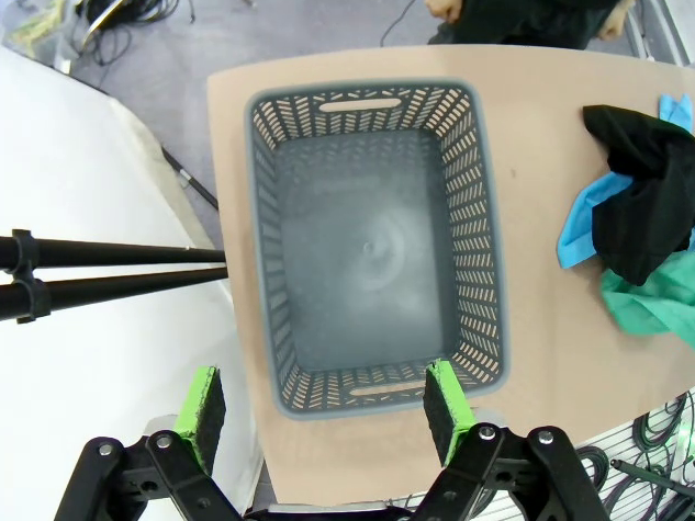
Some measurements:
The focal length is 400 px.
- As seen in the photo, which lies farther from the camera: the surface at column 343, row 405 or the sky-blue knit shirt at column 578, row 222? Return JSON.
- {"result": "sky-blue knit shirt at column 578, row 222"}
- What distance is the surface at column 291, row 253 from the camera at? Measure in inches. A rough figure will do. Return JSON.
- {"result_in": 18}
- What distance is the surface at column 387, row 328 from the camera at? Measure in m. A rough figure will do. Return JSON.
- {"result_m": 0.47}
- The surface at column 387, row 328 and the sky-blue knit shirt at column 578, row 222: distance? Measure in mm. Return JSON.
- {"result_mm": 297}
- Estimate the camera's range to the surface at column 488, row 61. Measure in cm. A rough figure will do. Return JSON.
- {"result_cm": 48}
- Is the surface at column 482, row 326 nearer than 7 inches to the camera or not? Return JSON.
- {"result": false}
